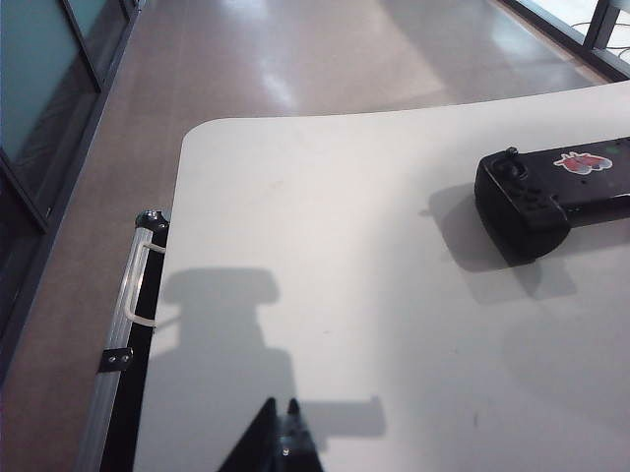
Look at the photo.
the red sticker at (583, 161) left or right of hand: right
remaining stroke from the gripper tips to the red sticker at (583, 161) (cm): 33.9
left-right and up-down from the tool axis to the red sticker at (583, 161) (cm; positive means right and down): (24.8, 6.2)
